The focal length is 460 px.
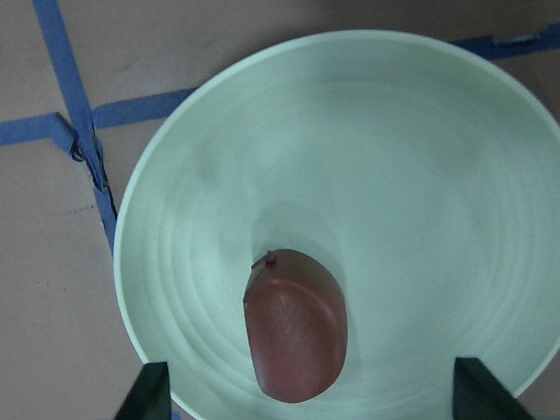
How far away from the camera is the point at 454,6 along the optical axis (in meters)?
0.186

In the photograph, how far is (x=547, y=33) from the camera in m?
0.190

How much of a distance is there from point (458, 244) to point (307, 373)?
0.090m

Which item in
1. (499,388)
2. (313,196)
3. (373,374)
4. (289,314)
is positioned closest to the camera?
(499,388)

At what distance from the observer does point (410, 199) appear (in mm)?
206

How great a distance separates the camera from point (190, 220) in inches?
8.04

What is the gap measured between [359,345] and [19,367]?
0.173 meters

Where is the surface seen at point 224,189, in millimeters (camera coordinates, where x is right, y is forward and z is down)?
(-24, 202, -9)

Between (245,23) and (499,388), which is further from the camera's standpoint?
(245,23)

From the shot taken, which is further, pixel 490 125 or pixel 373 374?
pixel 373 374

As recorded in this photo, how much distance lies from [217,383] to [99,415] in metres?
0.074

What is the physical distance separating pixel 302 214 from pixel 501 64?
0.104 m

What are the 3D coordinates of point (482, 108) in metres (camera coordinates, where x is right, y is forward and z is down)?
(0.080, 0.184, -0.040)

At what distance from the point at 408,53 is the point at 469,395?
11.5 centimetres

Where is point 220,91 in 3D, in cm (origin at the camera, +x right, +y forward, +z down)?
(-2.2, 17.0, -4.3)

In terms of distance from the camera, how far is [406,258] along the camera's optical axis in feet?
0.707

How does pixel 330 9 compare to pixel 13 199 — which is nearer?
pixel 330 9

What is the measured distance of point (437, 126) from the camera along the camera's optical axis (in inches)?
7.60

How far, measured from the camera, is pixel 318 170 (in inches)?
7.93

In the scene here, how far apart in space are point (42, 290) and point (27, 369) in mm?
48

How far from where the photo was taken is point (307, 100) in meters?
0.188

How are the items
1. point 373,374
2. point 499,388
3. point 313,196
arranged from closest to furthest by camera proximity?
point 499,388
point 313,196
point 373,374

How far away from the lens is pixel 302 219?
20.8cm
